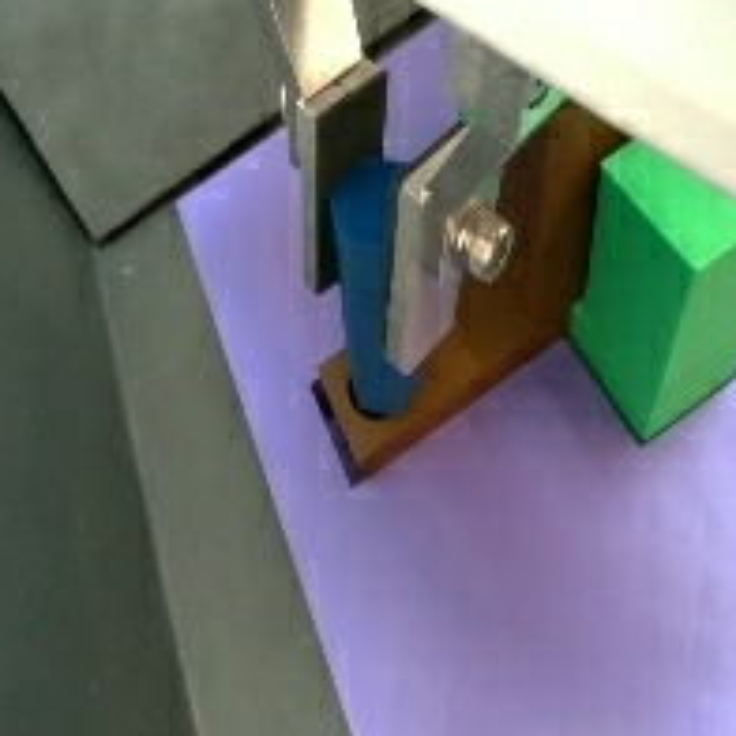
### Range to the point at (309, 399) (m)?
0.194

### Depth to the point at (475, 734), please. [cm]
14.2

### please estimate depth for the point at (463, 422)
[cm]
17.9

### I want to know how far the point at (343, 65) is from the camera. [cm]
14.2

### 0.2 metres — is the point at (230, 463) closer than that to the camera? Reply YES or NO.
NO.

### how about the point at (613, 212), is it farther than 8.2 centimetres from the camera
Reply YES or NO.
YES.

